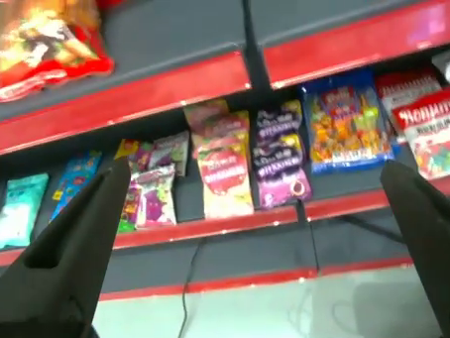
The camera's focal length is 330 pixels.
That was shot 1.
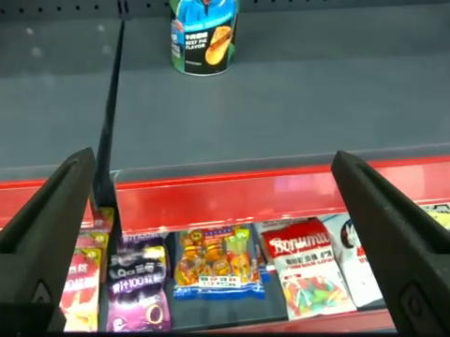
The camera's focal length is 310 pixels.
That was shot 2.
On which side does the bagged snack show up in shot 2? Right
